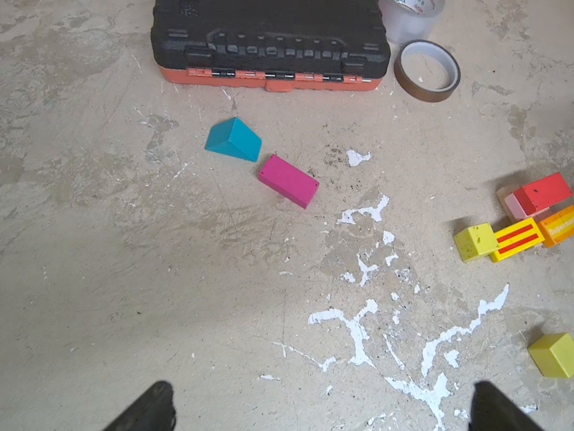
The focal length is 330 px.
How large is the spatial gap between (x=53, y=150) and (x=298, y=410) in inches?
13.21

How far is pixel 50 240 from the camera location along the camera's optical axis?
0.324 meters

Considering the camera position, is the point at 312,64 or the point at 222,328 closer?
the point at 222,328

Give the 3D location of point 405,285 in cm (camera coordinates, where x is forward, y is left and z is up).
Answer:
(33.3, -12.6, -6.9)

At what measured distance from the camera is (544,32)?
51.0 centimetres

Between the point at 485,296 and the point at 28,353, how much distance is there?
0.428m

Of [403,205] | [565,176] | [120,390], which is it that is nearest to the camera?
[120,390]

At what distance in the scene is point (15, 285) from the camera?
12.15 inches

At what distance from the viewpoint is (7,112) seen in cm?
36.9

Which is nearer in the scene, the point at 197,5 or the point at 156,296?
the point at 156,296

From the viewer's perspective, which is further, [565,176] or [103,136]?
[565,176]

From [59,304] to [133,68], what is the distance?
0.252 m

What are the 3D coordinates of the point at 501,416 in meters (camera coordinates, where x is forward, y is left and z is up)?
(0.074, -0.053, -0.046)

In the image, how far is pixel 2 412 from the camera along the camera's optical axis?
0.275 metres

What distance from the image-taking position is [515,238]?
13.27 inches

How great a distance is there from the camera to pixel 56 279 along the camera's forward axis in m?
0.313

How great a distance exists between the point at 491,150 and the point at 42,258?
0.510 metres

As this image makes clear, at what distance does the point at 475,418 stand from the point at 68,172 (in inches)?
15.21

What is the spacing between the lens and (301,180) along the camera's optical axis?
1.151ft

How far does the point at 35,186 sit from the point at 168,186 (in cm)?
11.8

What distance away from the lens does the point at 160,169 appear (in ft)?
1.179

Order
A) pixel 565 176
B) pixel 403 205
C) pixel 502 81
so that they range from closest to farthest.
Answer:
pixel 403 205 < pixel 565 176 < pixel 502 81

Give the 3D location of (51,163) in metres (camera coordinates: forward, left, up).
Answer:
(0.352, 0.229, 0.048)
